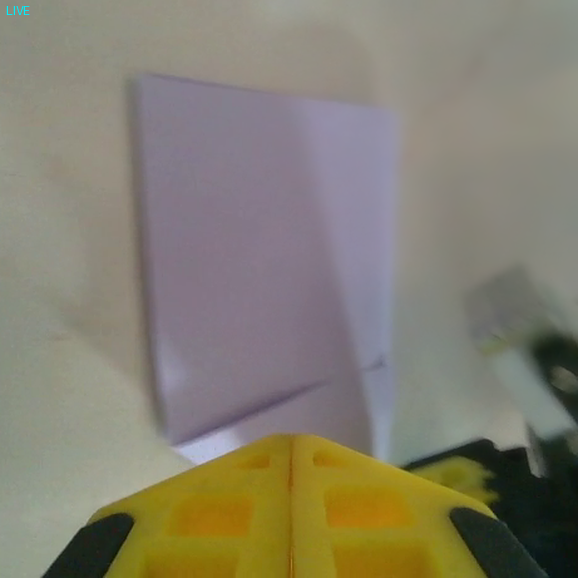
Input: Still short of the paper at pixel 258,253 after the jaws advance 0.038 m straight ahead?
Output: yes
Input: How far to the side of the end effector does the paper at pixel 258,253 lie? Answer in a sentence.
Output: The side-to-side move that centers the gripper on the paper at pixel 258,253 is 0.009 m to the left.
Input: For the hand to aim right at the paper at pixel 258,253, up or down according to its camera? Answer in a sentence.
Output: Per the wrist feed, pointing the jaws at the paper at pixel 258,253 needs a move up.
